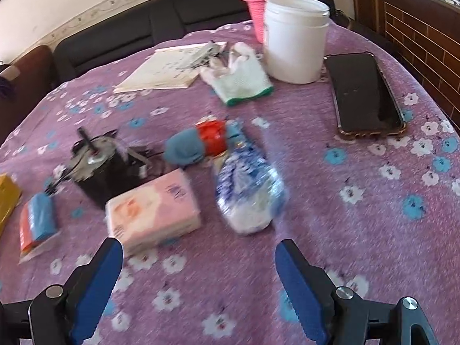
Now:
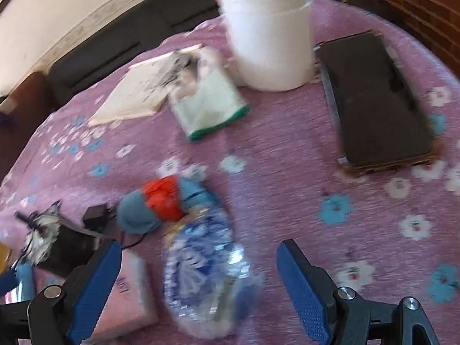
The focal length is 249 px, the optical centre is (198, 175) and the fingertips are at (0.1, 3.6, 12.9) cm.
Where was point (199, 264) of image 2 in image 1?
[249, 170]
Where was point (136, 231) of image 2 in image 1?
[180, 161]
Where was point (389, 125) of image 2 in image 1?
[373, 111]
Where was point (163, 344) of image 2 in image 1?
[206, 245]
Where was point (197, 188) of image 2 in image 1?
[238, 131]
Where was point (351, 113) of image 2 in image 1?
[347, 101]
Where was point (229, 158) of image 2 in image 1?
[258, 119]
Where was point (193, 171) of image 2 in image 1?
[233, 122]
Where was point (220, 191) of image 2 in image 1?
[254, 137]
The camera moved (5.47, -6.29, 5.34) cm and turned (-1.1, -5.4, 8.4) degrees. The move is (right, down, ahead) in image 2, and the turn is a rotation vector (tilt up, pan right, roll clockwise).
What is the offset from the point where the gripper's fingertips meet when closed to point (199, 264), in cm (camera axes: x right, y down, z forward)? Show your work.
In image 1: (249, 170)
Lens distortion: small
Without the rotation = (249, 170) rotated by (1.1, 5.4, -8.4) degrees = (272, 156)
Parallax in y = 156 - 264 = -108 px
Pixels from centre = 156 - 175 = -19 px
Depth = (focal length * move down - pixels from centre * move ahead) / parallax = (249 * (-6.29) - (-19) * 5.34) / (-108) = (-1566.21 - (-101.46)) / (-108) = -1464.75 / (-108) = 13.6 cm
Right of the camera: about 0.1 cm
Down from the camera: about 5.1 cm
Offset = (right, down, depth) - fingertips = (0.1, 5.1, 13.6) - (0.1, 3.6, 12.9) = (0.0, 1.5, 0.7) cm
Is that point where the fingertips would close? maybe
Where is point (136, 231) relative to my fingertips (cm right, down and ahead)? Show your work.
In image 1: (180, 161)
Lens distortion: small
Without the rotation = (180, 161) rotated by (1.1, 5.4, -8.4) degrees = (201, 157)
Parallax in y = 157 - 231 = -74 px
Pixels from centre = 157 - 175 = -18 px
Depth = (focal length * move down - pixels from centre * move ahead) / parallax = (249 * (-6.29) - (-18) * 5.34) / (-74) = (-1566.21 - (-96.12)) / (-74) = -1470.09 / (-74) = 19.9 cm
Right of the camera: about -5.2 cm
Down from the camera: about 4.7 cm
Offset = (right, down, depth) - fingertips = (-5.2, 4.7, 19.9) - (0.1, 3.6, 12.9) = (-5.3, 1.1, 7.0) cm
Is that point where the fingertips would close? no
